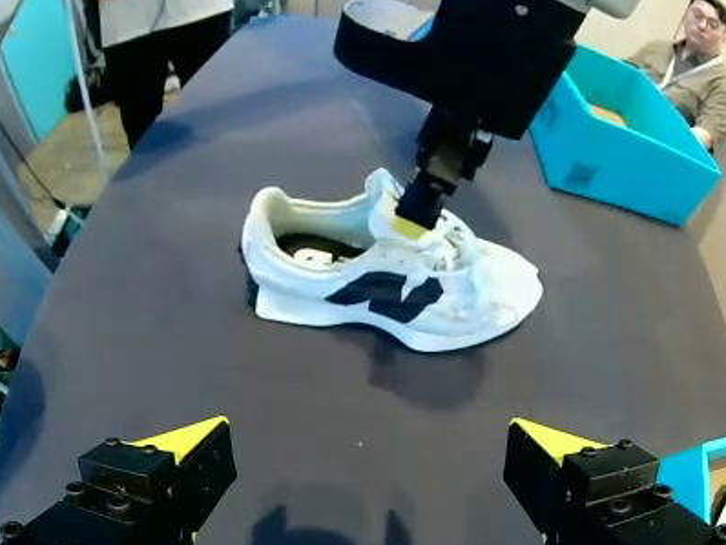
Estimate the true distance between the surface at 478,203 and the surface at 400,17.

13.4 inches

From the camera's point of view, is the surface at 632,104 more than 13 inches away? Return a boolean.

True

In this picture, how far from the camera is the surface at 597,82?

26.5 inches

How far off is the surface at 478,203 from whoever took this picture?

19.1 inches

What depth would a depth sensor at the camera report for the surface at 400,17?

6.9 inches

Who is nearer to the camera, the surface at 199,542 or the surface at 146,509?

The surface at 146,509

